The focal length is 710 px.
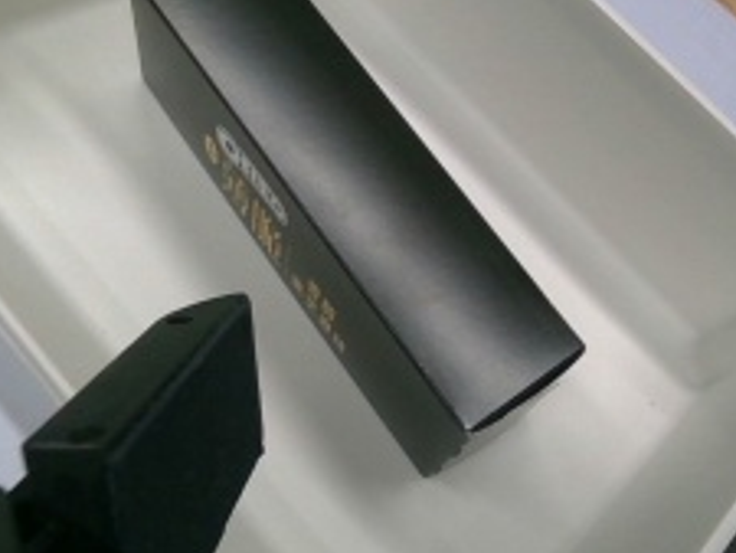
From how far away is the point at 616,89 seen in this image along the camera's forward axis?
0.256 metres

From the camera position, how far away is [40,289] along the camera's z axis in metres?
0.238

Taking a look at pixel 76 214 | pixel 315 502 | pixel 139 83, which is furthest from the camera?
pixel 139 83

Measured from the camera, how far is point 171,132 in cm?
28.0

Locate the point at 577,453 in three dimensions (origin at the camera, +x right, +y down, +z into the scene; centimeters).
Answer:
(7.7, 6.5, 25.1)

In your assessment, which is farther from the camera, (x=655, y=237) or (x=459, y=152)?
(x=459, y=152)

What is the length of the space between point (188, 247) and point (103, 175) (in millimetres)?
41

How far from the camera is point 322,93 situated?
0.757 feet

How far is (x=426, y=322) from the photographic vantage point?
20.0 centimetres

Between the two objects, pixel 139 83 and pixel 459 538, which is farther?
pixel 139 83

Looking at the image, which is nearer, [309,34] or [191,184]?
[309,34]

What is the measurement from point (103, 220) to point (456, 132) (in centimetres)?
14.5

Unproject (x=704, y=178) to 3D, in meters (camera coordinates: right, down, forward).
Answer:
(0.123, -0.036, 0.245)

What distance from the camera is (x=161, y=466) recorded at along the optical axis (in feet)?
0.245

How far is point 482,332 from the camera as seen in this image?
0.202 metres

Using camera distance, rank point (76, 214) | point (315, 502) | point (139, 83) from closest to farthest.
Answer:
1. point (315, 502)
2. point (76, 214)
3. point (139, 83)

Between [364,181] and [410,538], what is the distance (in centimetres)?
11.4

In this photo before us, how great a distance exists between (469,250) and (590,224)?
105mm

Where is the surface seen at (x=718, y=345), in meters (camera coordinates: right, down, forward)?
(0.141, 0.028, 0.270)

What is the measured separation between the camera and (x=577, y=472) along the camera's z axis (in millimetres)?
247

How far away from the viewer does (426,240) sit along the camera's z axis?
0.212 m

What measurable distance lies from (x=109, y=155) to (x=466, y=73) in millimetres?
147

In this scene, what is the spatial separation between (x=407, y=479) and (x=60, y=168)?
16.2 cm
